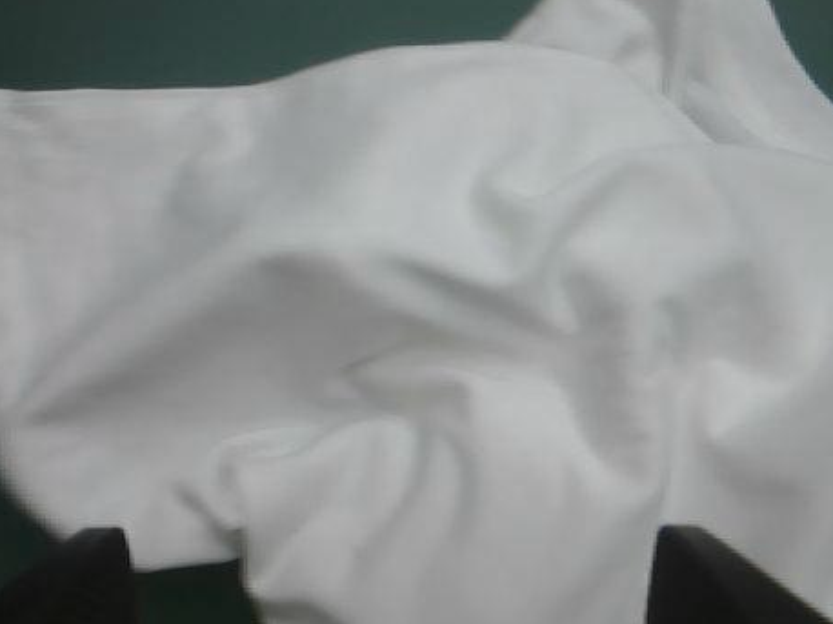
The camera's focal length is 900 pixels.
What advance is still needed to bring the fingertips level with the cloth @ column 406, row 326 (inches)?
6.4
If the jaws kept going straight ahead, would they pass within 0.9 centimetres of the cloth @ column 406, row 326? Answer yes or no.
no
